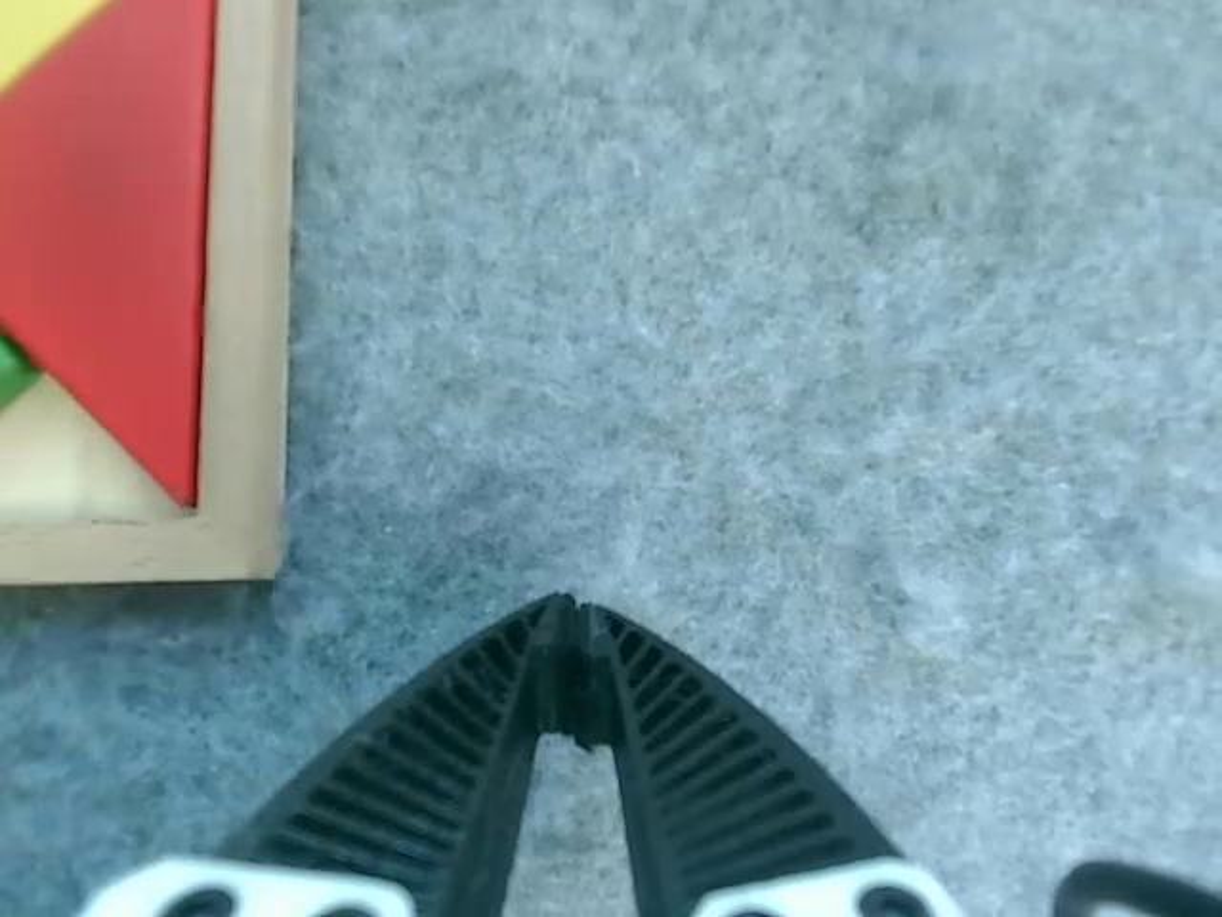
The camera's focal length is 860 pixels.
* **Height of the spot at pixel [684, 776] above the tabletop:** 4.4 centimeters
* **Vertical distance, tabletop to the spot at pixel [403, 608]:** 0.0 centimeters
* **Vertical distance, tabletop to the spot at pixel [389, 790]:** 4.5 centimeters
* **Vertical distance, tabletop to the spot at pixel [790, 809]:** 4.9 centimeters
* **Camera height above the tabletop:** 14.0 centimeters
